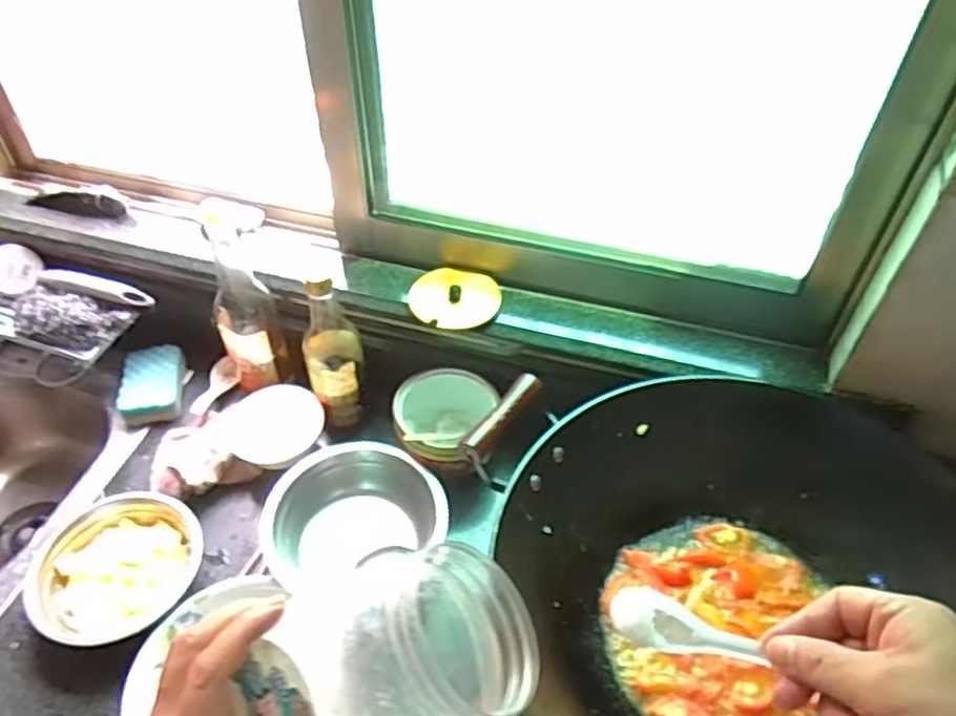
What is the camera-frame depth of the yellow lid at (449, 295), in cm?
85.0
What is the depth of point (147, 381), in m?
0.942
